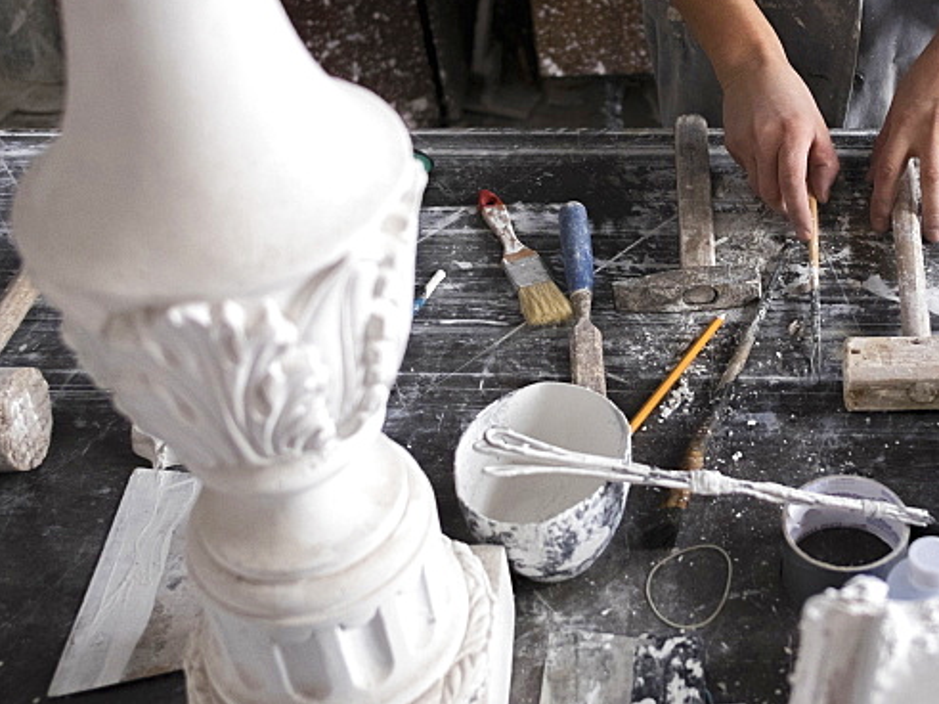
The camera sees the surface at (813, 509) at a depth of 1256 millimeters.
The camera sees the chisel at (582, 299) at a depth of 1471 millimeters.
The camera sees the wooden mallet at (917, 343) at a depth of 1384 millimeters.
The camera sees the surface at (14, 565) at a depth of 1293 millimeters.
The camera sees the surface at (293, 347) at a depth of 952 millimeters.
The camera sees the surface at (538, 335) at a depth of 1464 millimeters.
